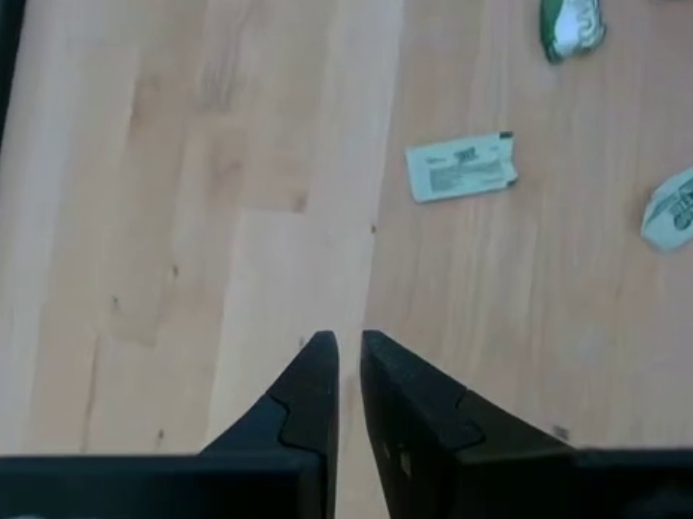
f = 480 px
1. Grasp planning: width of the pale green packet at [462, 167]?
Around 3.5 centimeters across.
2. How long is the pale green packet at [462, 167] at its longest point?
Around 6.1 centimeters long.
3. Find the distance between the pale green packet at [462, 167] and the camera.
Looks like 29.2 centimeters.
